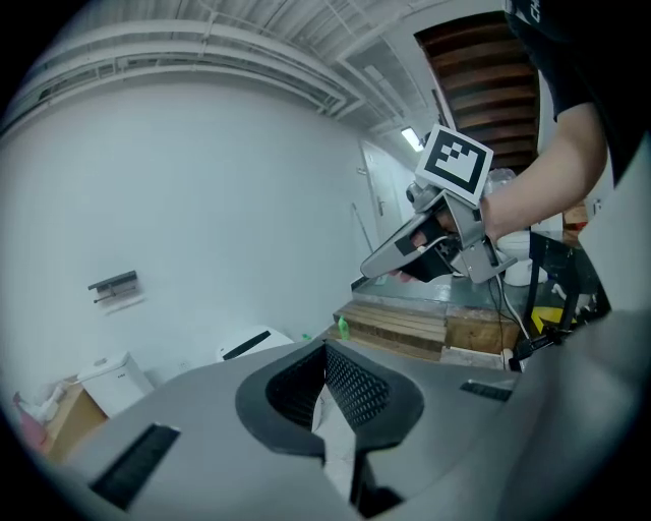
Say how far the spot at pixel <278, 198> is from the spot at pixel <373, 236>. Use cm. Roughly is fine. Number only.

148

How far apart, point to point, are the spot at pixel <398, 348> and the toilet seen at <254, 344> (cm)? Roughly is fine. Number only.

101

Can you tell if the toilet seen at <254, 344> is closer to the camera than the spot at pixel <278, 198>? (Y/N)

Y

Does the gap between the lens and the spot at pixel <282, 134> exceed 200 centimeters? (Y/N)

N

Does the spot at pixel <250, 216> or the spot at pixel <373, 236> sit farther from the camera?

spot at pixel <373, 236>

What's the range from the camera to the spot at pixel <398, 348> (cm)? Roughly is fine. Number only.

102

